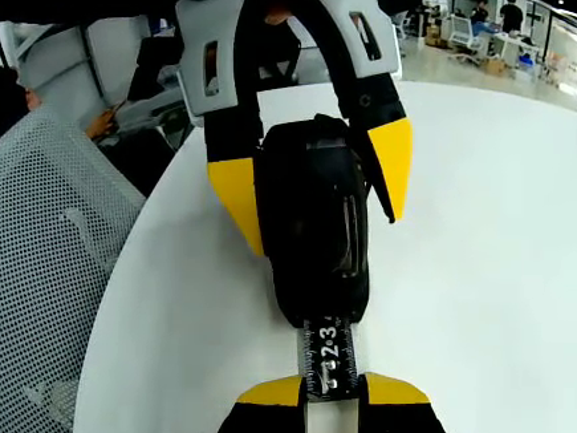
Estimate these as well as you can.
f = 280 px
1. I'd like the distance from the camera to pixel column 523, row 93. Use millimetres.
2305 millimetres
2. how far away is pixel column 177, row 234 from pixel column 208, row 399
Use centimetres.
13.0 centimetres
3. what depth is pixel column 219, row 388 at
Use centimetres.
12.3 centimetres
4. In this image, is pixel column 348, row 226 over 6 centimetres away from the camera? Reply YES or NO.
YES
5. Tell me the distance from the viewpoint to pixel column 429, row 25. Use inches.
130.2 inches
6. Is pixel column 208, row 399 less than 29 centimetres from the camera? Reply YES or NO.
YES
